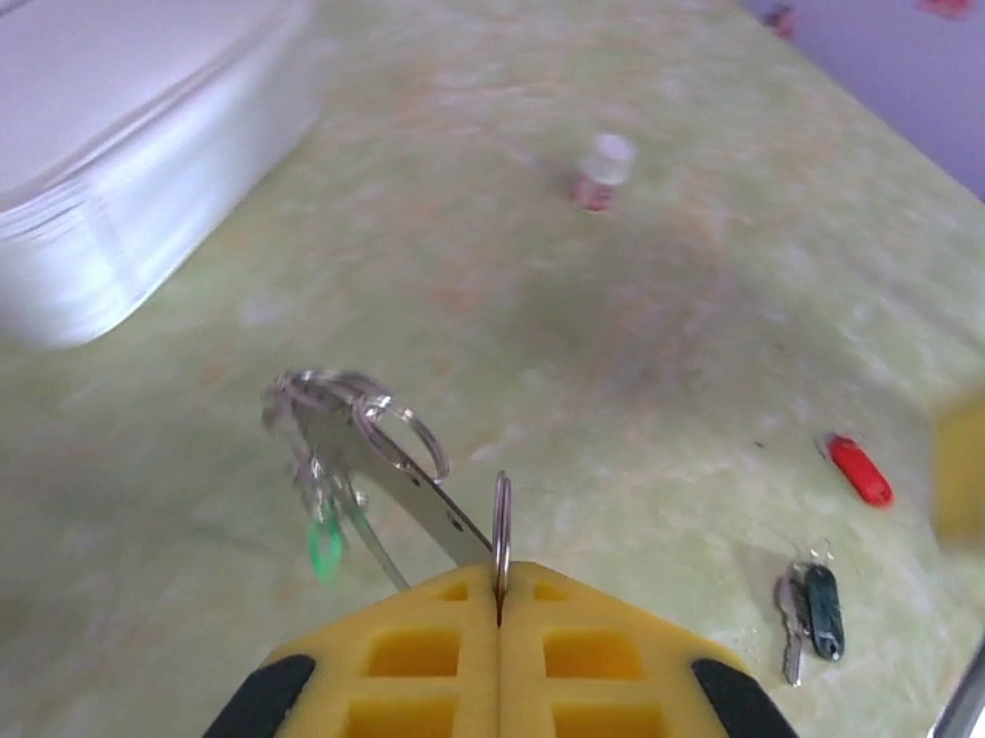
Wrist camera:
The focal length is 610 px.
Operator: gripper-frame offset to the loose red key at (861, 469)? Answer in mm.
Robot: In the gripper's own frame, the offset from the fingertips to the loose red key at (861, 469) is 225 millimetres to the right, 166 millimetres down and 233 millimetres forward.
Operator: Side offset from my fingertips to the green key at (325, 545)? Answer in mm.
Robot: Roughly 82 millimetres to the left for the green key at (325, 545).
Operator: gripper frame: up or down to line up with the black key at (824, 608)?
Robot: To aim directly at the black key at (824, 608), the end effector must shift, in its own frame, down.
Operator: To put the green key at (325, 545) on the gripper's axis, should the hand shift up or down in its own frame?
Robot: In the end effector's frame, the vertical direction toward the green key at (325, 545) is down.
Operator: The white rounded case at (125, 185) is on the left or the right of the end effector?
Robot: Confirmed: left.
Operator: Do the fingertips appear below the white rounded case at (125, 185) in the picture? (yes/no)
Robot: Yes.
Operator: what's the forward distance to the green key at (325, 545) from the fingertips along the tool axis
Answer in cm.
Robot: 13.6 centimetres more.
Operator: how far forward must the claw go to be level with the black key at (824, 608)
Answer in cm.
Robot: Around 15.3 centimetres to go.
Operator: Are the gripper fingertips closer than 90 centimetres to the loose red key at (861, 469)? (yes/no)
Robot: Yes
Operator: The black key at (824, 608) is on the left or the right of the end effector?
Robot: Confirmed: right.
